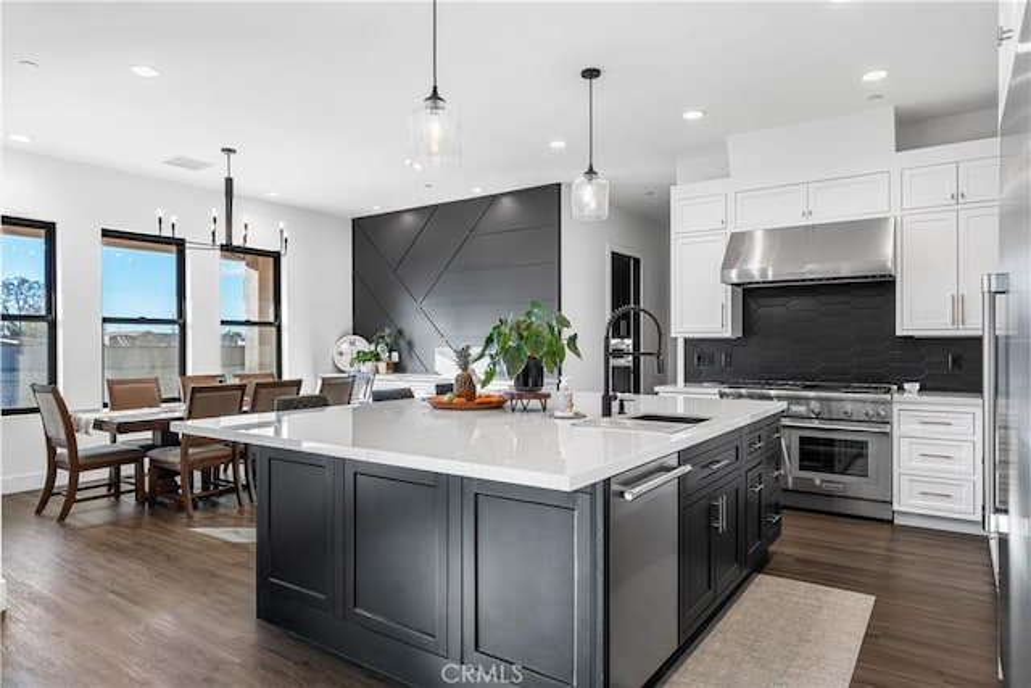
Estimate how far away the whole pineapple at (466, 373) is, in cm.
326.0
